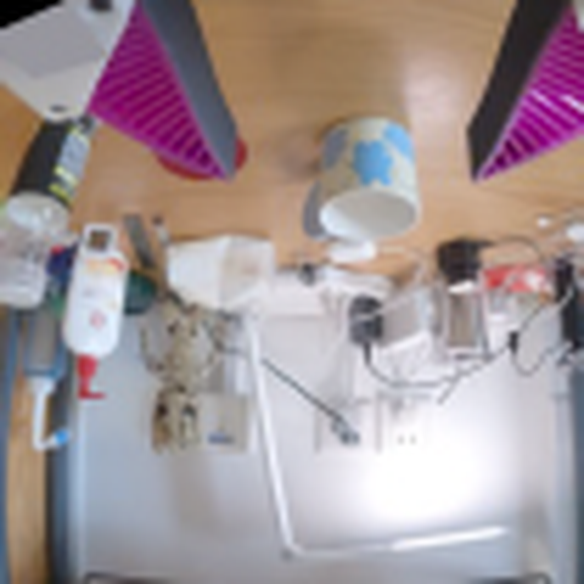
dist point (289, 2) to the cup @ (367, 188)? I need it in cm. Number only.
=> 15.6
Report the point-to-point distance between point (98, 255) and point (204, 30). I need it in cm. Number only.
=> 34.2
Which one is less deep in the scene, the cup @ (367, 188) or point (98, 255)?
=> cup @ (367, 188)
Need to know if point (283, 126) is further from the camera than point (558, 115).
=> Yes.
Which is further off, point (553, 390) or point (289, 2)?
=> point (553, 390)
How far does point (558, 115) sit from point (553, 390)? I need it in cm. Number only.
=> 77.2
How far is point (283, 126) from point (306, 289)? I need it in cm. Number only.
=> 33.0
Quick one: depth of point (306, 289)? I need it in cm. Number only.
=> 71.9
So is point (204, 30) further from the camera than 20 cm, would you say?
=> Yes.
